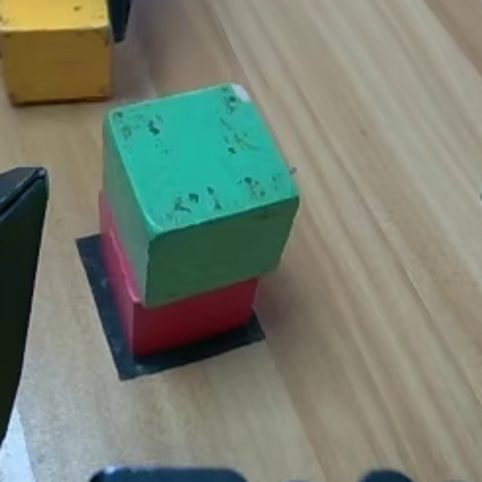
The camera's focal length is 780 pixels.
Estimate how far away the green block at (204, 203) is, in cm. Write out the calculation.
Real size ≈ 5.4 cm
Edge pixels: (173, 96), (229, 285)
Size in pixels = √((229 − 173)² + (285 − 96)²) = 197 px
Depth = focal length × real size / size in pixels = 780 × 5.4 / 197 = 21.4 cm
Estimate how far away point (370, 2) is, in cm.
36.1
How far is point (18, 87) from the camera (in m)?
0.294
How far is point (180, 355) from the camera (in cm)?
25.0
